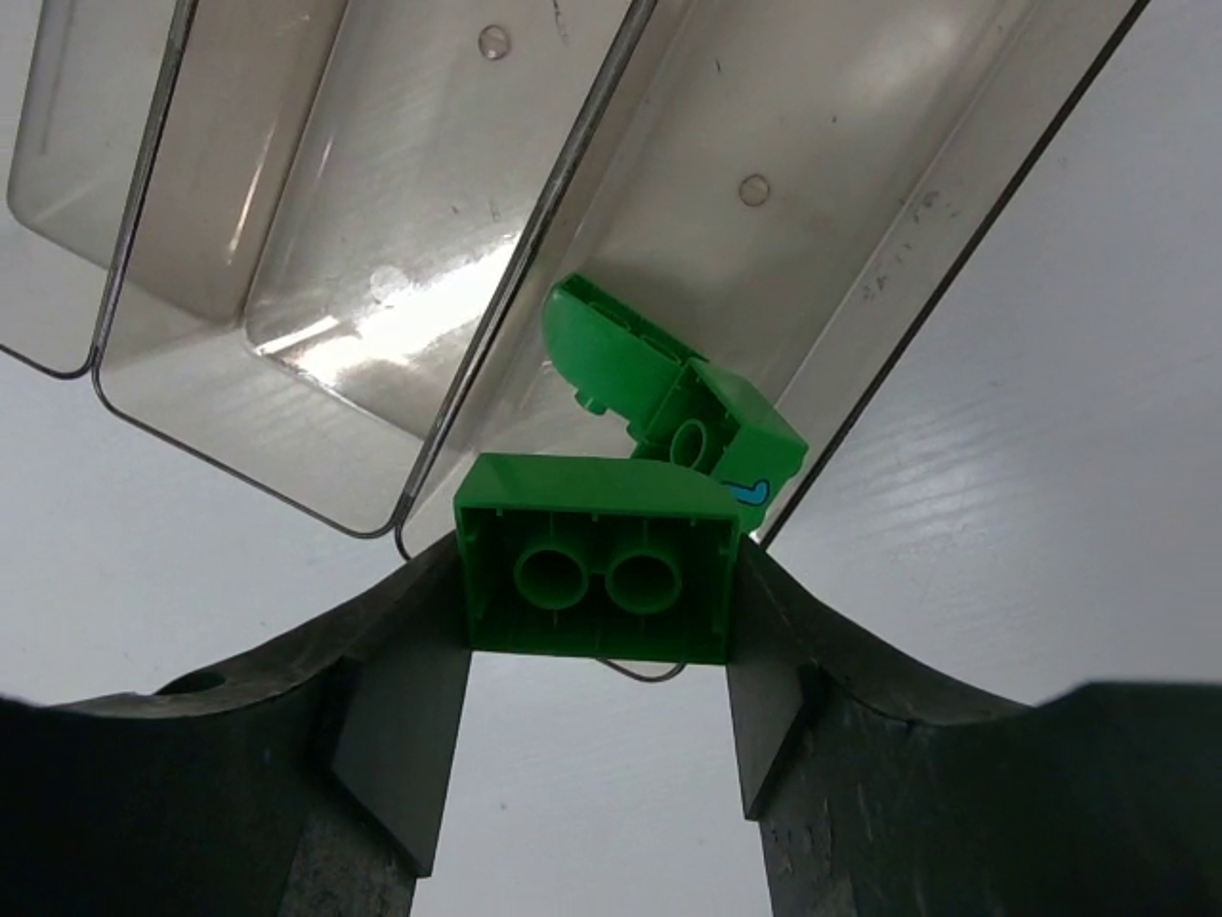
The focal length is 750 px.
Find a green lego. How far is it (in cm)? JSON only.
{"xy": [592, 554], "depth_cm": 13.0}
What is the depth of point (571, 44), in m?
0.19
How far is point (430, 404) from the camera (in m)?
0.23
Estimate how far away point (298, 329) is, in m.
0.23
